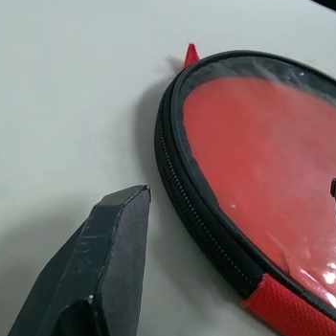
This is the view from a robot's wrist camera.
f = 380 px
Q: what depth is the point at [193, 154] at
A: approximately 16.0cm
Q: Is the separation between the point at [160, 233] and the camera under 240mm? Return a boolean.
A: true
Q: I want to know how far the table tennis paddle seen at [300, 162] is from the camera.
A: approximately 19.8cm
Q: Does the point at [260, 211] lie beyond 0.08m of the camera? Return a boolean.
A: true
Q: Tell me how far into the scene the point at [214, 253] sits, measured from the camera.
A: approximately 13.1cm
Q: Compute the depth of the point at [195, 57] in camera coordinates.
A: approximately 22.9cm
